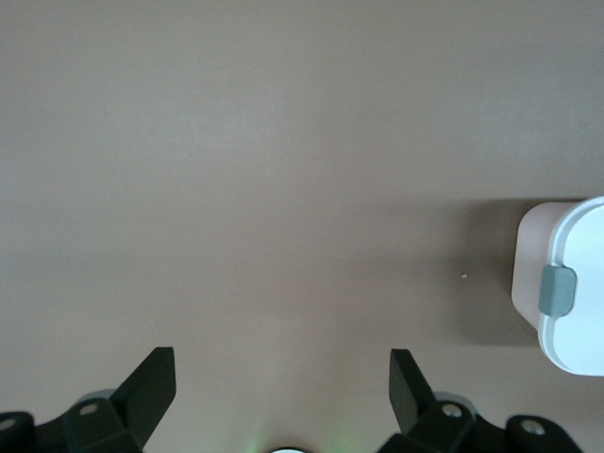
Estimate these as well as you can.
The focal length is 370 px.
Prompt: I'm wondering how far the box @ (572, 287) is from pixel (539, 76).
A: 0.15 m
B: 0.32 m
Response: B: 0.32 m

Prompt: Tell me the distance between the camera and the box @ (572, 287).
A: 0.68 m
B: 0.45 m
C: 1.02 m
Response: B: 0.45 m

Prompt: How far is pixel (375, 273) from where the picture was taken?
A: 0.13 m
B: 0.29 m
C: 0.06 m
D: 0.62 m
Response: D: 0.62 m

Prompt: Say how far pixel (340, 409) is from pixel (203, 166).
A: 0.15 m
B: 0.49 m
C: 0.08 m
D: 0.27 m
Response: B: 0.49 m

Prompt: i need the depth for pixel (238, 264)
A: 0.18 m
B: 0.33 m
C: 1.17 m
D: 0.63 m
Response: D: 0.63 m

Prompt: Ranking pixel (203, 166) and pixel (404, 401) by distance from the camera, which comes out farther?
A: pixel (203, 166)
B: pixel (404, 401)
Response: A: pixel (203, 166)

